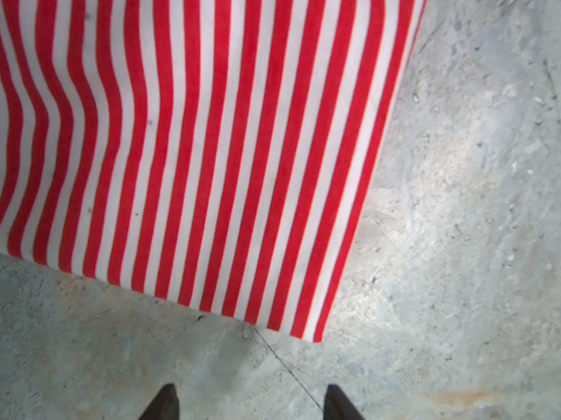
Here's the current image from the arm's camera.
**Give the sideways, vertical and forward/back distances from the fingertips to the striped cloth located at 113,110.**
5.1 centimeters left / 6.9 centimeters up / 5.8 centimeters forward

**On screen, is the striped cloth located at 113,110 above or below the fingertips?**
above

